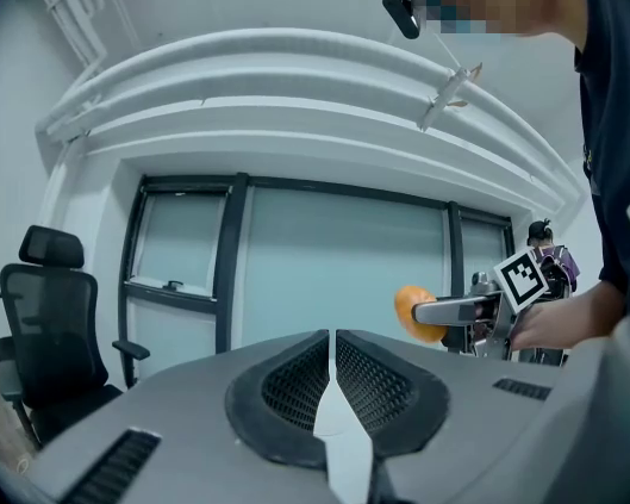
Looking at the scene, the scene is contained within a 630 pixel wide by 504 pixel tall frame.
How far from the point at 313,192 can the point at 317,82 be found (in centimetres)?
72.7

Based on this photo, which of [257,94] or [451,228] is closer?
[257,94]

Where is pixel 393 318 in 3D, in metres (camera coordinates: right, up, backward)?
(0.561, -0.491, -1.192)

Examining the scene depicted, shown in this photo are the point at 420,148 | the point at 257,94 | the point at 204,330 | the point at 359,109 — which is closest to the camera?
the point at 257,94

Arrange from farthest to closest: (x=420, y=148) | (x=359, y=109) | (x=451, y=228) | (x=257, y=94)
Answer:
(x=451, y=228), (x=420, y=148), (x=359, y=109), (x=257, y=94)

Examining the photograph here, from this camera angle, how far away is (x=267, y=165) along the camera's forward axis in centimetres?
107.1

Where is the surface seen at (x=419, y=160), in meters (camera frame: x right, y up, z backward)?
(0.700, 0.620, -1.005)

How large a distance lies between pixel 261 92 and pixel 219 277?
3.546 ft

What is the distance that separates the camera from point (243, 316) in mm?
1160

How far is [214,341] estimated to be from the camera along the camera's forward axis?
1109mm

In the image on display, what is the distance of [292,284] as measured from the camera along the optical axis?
1.197 metres

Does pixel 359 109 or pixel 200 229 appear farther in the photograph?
pixel 200 229

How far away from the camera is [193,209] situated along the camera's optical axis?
1.220 m

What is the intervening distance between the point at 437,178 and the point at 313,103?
920 mm

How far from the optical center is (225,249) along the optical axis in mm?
1113

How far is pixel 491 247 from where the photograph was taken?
4.296 feet

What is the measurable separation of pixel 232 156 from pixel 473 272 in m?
2.094

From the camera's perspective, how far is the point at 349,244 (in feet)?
4.092

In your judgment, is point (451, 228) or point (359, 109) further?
point (451, 228)

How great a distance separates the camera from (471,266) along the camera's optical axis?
4.162 feet

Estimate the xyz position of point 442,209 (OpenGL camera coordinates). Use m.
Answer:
(1.095, 0.365, -1.303)

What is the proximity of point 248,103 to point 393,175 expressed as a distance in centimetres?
100.6

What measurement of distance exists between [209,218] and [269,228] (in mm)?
466
